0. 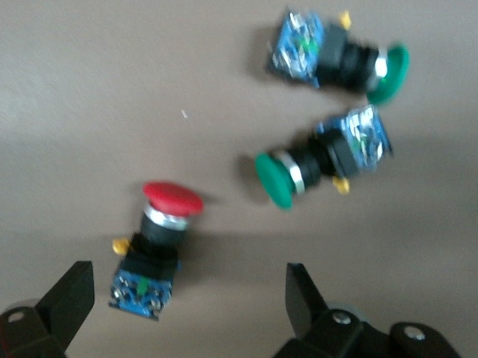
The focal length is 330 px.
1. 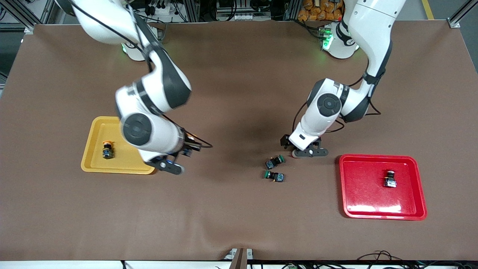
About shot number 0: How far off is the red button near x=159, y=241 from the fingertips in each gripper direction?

20 millimeters left, then 12 millimeters up, then 29 millimeters forward

